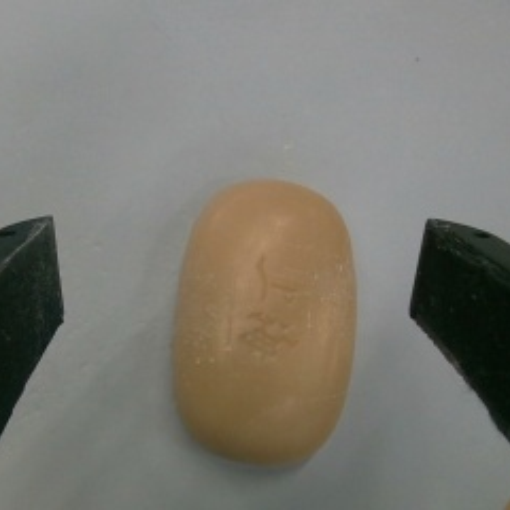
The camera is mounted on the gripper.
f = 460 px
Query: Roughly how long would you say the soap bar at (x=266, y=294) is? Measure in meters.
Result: Estimated 0.089 meters.
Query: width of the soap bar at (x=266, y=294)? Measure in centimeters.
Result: Maybe 5.5 centimeters.
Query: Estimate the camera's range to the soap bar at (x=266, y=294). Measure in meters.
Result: Maybe 0.140 meters.
